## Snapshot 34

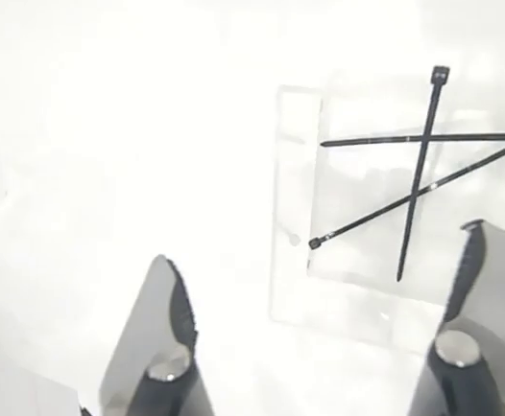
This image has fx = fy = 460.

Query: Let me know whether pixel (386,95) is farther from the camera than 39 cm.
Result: no
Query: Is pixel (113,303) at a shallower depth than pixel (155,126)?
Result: no
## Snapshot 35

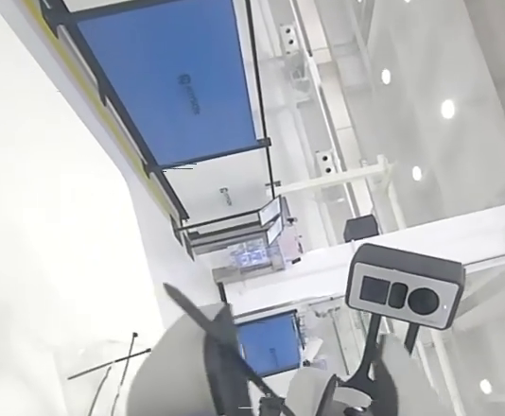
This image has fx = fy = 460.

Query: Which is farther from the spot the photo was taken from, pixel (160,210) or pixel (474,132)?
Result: pixel (474,132)
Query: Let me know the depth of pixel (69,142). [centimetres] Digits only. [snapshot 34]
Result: 24.8
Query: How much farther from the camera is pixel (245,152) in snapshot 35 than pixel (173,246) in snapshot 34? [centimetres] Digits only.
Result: 332.0
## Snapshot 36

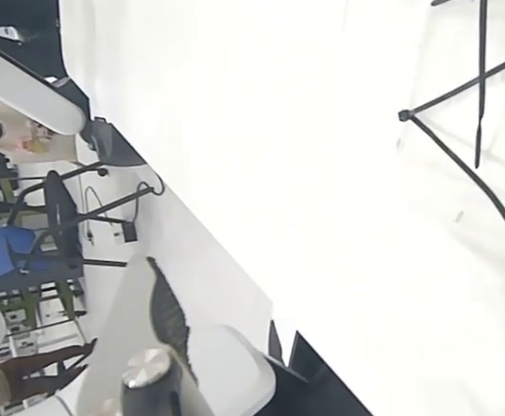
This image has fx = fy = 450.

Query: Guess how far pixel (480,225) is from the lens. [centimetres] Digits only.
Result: 15.1
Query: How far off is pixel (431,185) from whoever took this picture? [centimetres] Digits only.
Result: 17.0
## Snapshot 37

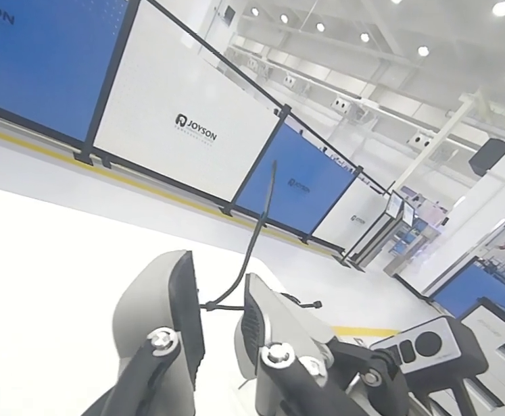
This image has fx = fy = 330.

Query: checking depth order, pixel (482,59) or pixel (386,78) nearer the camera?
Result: pixel (482,59)
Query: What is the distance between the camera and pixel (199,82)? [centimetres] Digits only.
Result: 233.8
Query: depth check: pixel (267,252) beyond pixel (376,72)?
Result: no
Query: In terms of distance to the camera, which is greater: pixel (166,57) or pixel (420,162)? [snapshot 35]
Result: pixel (420,162)
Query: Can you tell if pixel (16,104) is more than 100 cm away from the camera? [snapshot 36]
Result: yes
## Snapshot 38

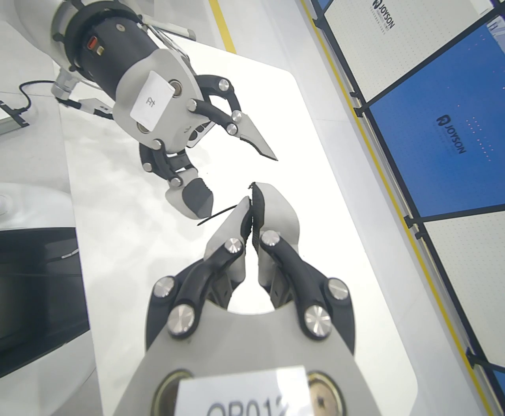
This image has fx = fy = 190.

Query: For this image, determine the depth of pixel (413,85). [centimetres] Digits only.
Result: 174.3
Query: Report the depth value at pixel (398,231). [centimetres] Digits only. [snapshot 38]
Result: 177.0
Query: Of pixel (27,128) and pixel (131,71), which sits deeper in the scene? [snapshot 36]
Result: pixel (27,128)
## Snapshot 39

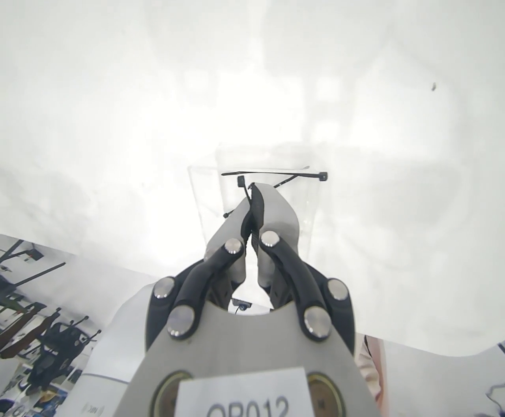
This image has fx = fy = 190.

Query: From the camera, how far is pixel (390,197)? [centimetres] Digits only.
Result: 14.3
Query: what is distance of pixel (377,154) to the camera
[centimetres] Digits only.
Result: 12.9
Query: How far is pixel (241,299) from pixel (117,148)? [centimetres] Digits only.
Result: 25.1
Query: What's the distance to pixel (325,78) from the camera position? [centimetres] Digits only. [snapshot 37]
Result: 714.6
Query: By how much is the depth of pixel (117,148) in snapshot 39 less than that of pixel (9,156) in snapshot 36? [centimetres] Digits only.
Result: 286.4
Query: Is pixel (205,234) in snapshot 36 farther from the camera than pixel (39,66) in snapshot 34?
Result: yes
